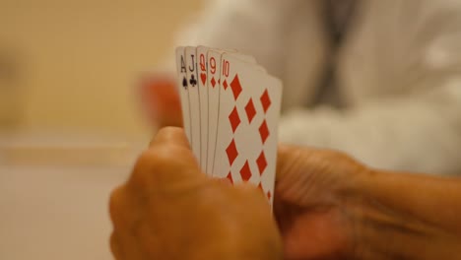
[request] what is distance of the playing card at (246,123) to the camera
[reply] ~50.0 centimetres.
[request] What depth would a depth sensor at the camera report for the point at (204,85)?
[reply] ~46.7 centimetres.
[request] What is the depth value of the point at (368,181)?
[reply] ~61.0 centimetres.
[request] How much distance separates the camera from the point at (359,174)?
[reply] ~61.2 centimetres.
